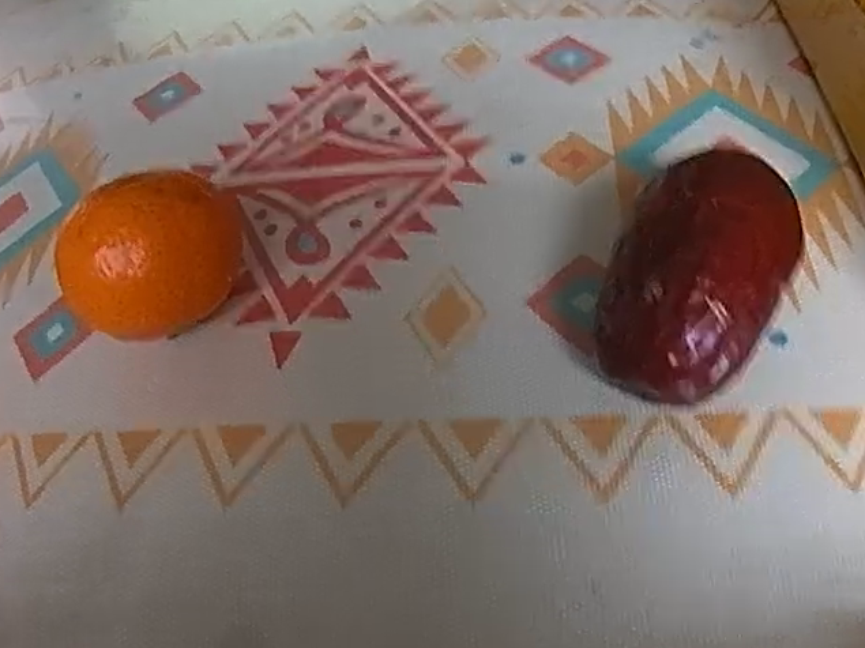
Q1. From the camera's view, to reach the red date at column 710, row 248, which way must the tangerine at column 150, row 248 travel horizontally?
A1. Right

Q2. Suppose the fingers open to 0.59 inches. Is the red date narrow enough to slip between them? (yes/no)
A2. No

